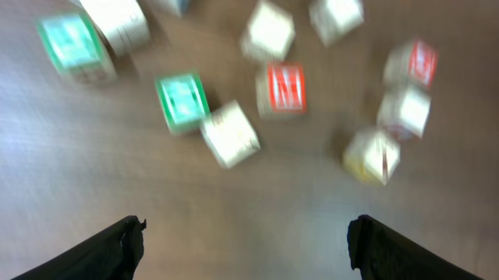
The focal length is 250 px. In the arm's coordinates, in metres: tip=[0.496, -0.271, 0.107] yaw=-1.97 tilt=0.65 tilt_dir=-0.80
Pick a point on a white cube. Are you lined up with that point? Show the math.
White cube: pixel (267, 38)
Spot straight below the gripper: (208, 201)
Error right in the image ≈ 0.038 m
Error up in the image ≈ 0.127 m
Image right, in the arm's axes = (cos(yaw), sin(yaw)) = (cos(-1.97), sin(-1.97)) = (-0.389, -0.921)
Image up, in the arm's axes = (-sin(yaw), cos(yaw)) = (0.921, -0.389)
Move = error right * image right + error up * image up = 0.038 * (-0.389, -0.921) + 0.127 * (0.921, -0.389) = (0.102, -0.084) m
Target = tip + move = (0.496, -0.271) + (0.102, -0.084) = (0.598, -0.355) m
Distance to move = sqrt(0.102^2 + (-0.084)^2) = 0.132 m
Lined up (within 0.02 m)? 0.132 >= 0.02, so no
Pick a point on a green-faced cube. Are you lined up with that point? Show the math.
Green-faced cube: pixel (181, 92)
Spot straight below the gripper: (208, 201)
Error right in the image ≈ -0.025 m
Error up in the image ≈ 0.077 m
Image right, in the arm's axes = (cos(yaw), sin(yaw)) = (cos(-1.97), sin(-1.97)) = (-0.389, -0.921)
Image up, in the arm's axes = (-sin(yaw), cos(yaw)) = (0.921, -0.389)
Move = error right * image right + error up * image up = -0.025 * (-0.389, -0.921) + 0.077 * (0.921, -0.389) = (0.081, -0.007) m
Target = tip + move = (0.496, -0.271) + (0.081, -0.007) = (0.577, -0.278) m
Distance to move = sqrt(0.081^2 + (-0.007)^2) = 0.081 m
Lined up (within 0.02 m)? 0.081 >= 0.02, so no
